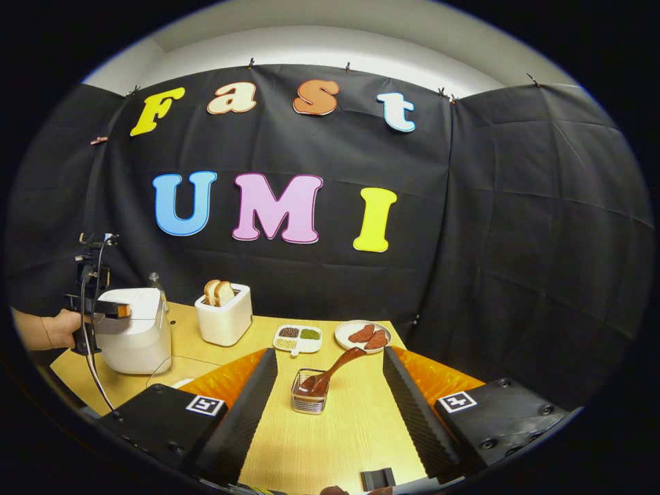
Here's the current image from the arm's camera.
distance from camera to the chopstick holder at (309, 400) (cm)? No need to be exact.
35 cm

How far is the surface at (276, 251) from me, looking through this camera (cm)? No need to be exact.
88 cm

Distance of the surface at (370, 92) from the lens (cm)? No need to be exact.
80 cm

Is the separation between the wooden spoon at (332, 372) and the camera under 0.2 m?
no

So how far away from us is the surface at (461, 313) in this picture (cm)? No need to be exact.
78 cm

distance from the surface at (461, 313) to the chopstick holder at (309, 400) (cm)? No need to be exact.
74 cm

